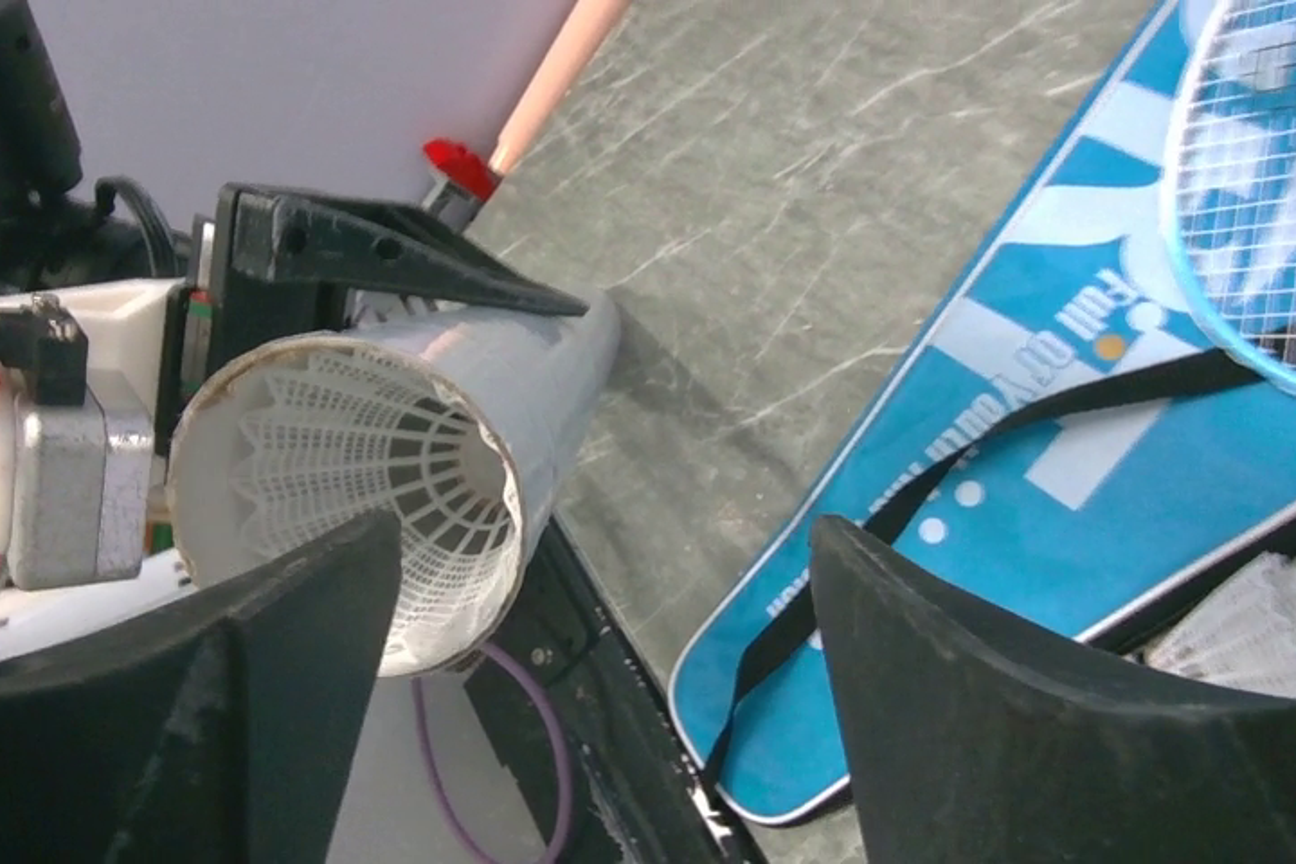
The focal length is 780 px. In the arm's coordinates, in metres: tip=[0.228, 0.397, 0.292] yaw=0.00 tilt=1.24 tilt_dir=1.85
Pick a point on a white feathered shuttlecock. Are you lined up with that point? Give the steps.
White feathered shuttlecock: at (1277, 638)
Where the gripper would land if lowered vertically: (984, 597)
Gap right in the picture ≈ 0.101 m
Gap up in the picture ≈ -0.019 m
Picture right, in the arm's axes = (cos(yaw), sin(yaw)) = (cos(0.00), sin(0.00)) = (1.000, 0.000)
Picture up, in the arm's axes = (-sin(yaw), cos(yaw)) = (0.000, 1.000)
Move = gap right × picture right + gap up × picture up = 0.101 × (1.000, 0.000) + (-0.019) × (0.000, 1.000) = (0.101, -0.019) m
Goal = tip + move = (0.228, 0.397) + (0.101, -0.019) = (0.329, 0.378) m
Length of the move = √(0.101² + (-0.019)²) = 0.103 m
Lined up (within 0.02 m)? 0.103 ≥ 0.02, so no
